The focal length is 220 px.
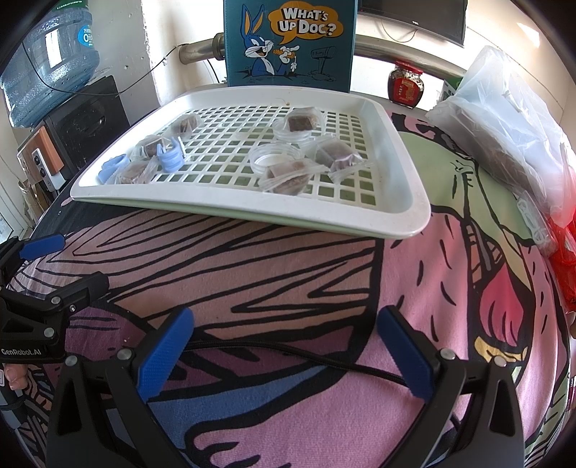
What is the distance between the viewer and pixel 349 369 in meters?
0.09

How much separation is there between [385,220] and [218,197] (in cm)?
8.7

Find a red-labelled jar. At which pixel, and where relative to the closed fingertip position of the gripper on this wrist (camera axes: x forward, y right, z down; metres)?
(407, 86), offset (0.185, 0.247, -0.354)

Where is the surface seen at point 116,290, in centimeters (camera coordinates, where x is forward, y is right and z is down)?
(11.6, -11.6, 3.3)

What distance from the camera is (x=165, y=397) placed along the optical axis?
0.265ft

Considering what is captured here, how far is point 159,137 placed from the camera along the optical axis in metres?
0.19

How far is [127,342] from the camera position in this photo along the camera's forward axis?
96 millimetres

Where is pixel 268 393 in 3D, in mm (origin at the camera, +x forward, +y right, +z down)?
(86, -8, 71)

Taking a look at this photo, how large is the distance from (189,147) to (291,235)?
152 millimetres

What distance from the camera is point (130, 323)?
104 mm

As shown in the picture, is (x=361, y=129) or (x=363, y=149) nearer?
(x=363, y=149)

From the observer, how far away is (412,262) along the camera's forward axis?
128mm

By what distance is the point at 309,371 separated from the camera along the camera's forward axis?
0.306 ft

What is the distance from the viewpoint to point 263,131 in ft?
0.70

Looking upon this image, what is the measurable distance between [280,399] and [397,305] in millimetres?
81

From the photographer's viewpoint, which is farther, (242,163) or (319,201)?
(242,163)

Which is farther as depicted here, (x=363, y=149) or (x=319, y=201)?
(x=363, y=149)

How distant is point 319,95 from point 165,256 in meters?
0.27
